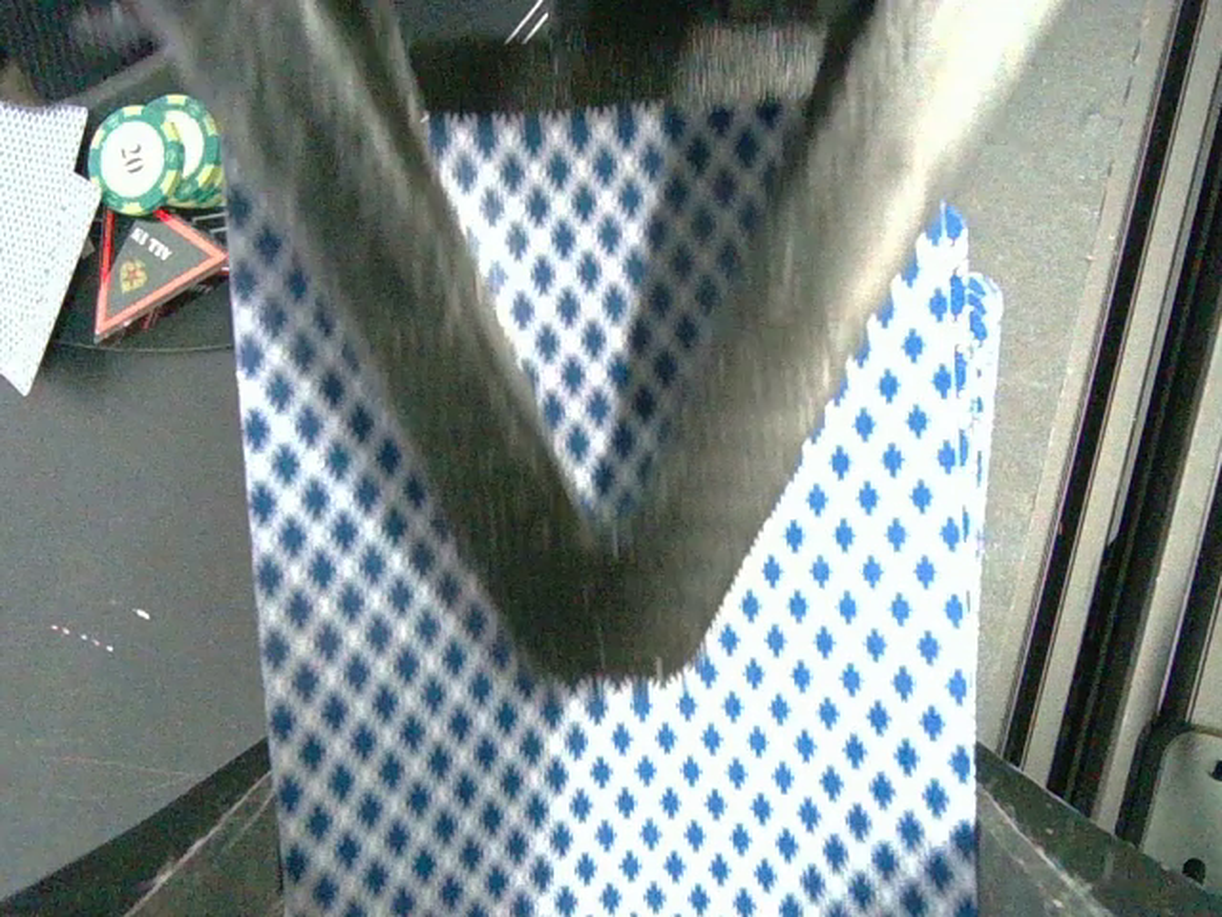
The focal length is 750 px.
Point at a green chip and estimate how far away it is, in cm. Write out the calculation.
Pixel: (134, 148)
Edges: (135, 106), (135, 214)
Size in pixels = 214 - 106 = 108 px
Physical size ≈ 4.1 cm
Depth = focal length · physical size / size in pixels = 750 · 4.1 / 108 = 28.5 cm
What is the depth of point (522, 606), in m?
0.066
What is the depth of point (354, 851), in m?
0.068
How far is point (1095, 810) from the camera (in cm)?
23.4
